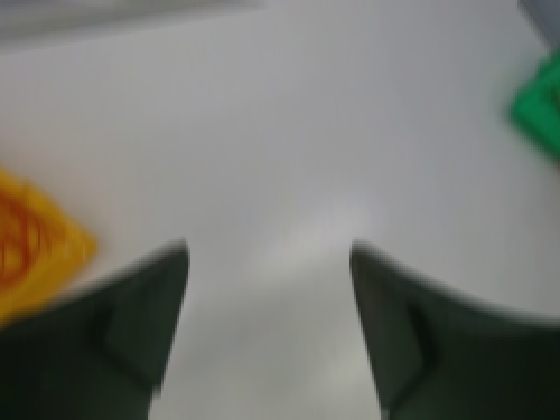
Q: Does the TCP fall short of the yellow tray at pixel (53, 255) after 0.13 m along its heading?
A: no
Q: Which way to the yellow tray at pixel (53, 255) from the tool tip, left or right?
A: left
